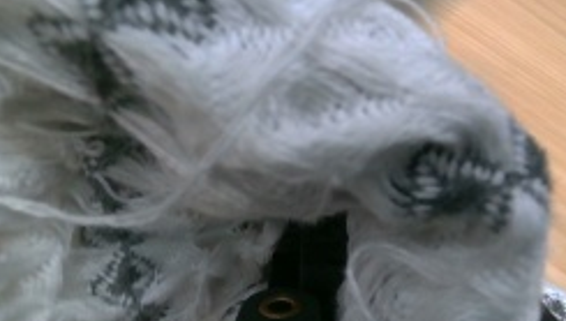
> How far away from the viewer does the surface at (24, 93) sit? (Unit: cm)
Roughly 6.7 cm from the viewpoint.
> Can you tell how far the bunched cloth seen at (181, 109) is from the camera? (Unit: cm)
Close to 6.1 cm.
> Please tell me the depth of the surface at (183, 275) as seen from the camera. (Unit: cm)
8.4 cm or so.
> how far between the surface at (183, 275) and the surface at (128, 151)
(Unit: cm)
2.5 cm
